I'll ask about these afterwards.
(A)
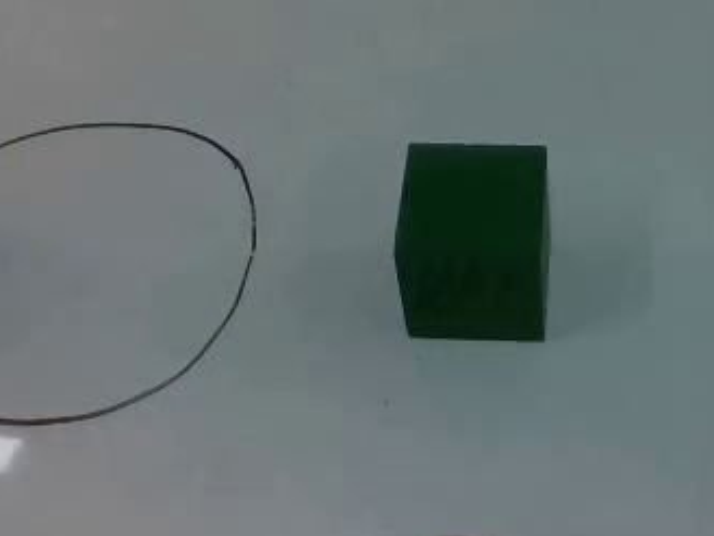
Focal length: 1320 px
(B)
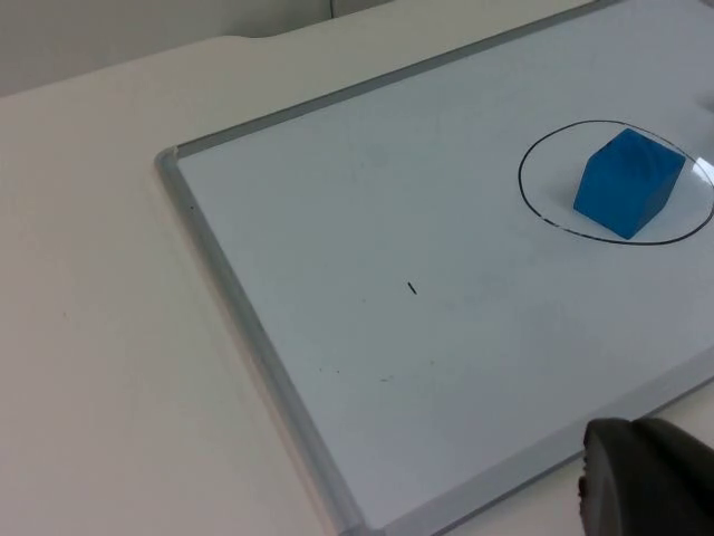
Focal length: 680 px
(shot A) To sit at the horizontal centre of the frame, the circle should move right.
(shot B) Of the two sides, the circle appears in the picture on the right.
